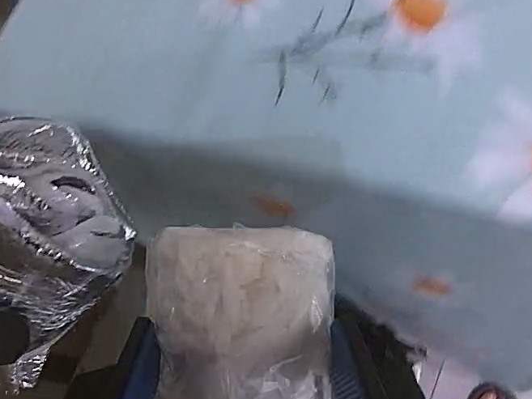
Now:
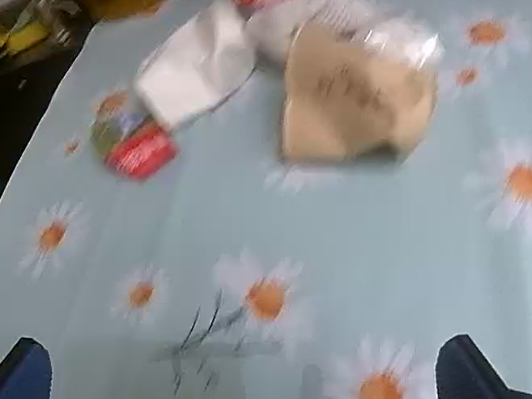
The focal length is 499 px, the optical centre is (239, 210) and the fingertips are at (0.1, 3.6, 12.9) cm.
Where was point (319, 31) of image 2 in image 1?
out of view
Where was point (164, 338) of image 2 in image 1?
[271, 38]
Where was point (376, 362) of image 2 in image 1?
out of view
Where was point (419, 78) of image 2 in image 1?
out of view
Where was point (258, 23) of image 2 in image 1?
out of view
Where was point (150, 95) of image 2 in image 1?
out of view
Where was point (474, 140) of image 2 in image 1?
out of view
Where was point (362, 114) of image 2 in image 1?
out of view
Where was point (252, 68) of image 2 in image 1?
out of view
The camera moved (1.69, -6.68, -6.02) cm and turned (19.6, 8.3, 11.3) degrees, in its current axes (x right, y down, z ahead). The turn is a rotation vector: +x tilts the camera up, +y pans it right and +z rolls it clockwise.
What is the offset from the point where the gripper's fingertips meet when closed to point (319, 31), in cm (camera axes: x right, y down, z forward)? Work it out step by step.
Same point in image 1: out of view, so can't triangulate
Estimated depth ~ 25.9 cm
Right of the camera ~ 4.4 cm
Down from the camera ~ -9.8 cm
Offset = (right, down, depth) - fingertips = (4.4, -9.8, 25.9) - (0.1, 3.6, 12.9) = (4.3, -13.4, 13.0) cm
If I closed now, would that point be between the fingertips? no
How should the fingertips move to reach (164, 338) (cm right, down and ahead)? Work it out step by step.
Same point in image 1: (271, 38)
Lens distortion: too large to triangulate
Estimated depth ~ 25.5 cm
Right of the camera ~ -3.9 cm
Down from the camera ~ 6.8 cm
Offset = (right, down, depth) - fingertips = (-3.9, 6.8, 25.5) - (0.1, 3.6, 12.9) = (-4.0, 3.2, 12.6) cm
If I closed now, would that point be between the fingertips? no
